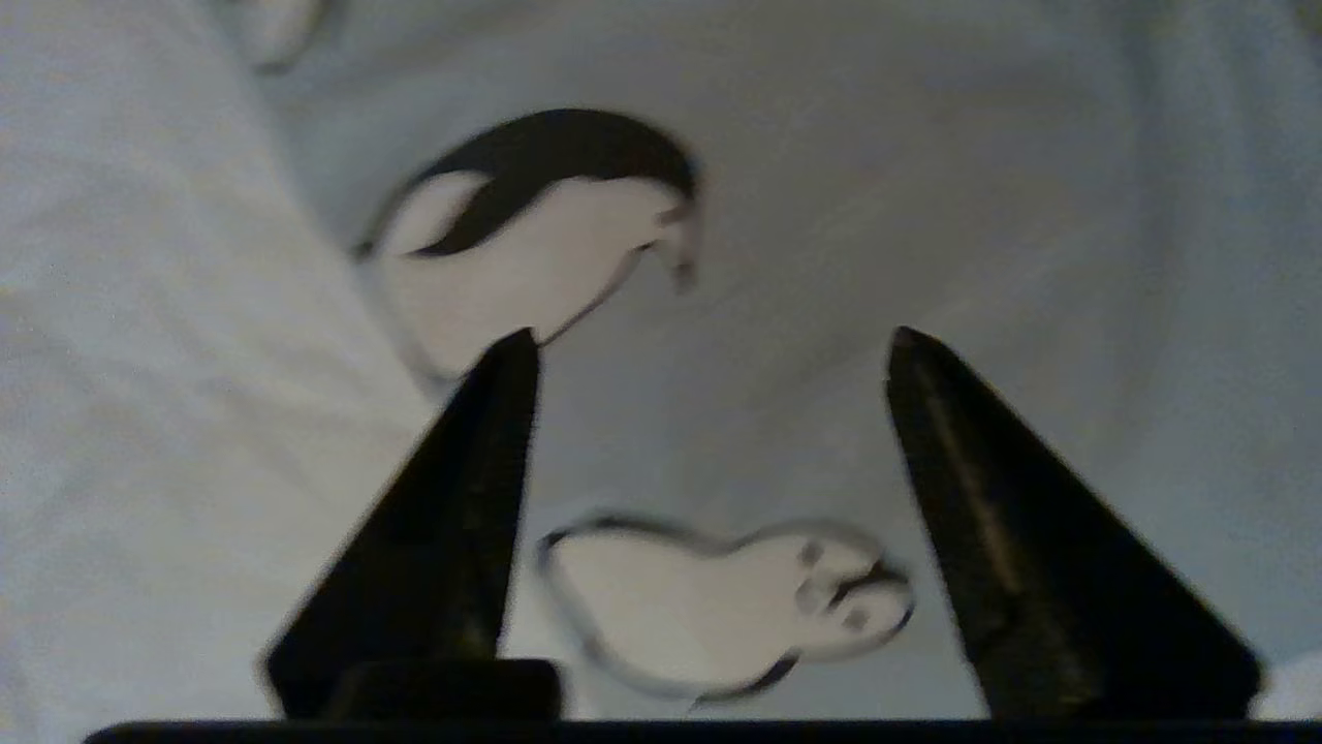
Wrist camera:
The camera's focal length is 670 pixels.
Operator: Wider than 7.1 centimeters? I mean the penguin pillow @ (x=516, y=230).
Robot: no
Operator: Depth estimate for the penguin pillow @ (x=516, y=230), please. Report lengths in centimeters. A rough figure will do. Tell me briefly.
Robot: Seen from the camera, the penguin pillow @ (x=516, y=230) lies at a depth of 18 centimeters.
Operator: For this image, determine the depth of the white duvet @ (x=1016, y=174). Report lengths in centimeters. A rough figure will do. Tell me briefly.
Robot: The estimated depth of the white duvet @ (x=1016, y=174) from the camera is 14 centimeters.
